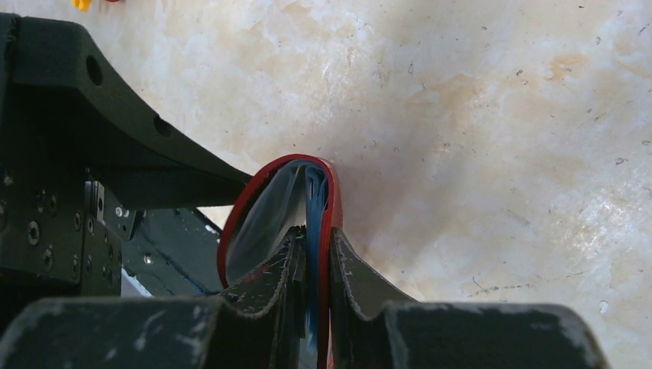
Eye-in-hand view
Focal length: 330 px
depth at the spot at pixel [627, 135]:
0.147 m
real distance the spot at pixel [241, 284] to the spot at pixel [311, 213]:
0.050 m
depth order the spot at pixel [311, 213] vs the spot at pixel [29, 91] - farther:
the spot at pixel [311, 213]
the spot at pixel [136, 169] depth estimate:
0.124 m
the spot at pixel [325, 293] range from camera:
0.114 m
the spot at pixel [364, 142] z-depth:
0.207 m
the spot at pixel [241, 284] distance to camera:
0.081 m
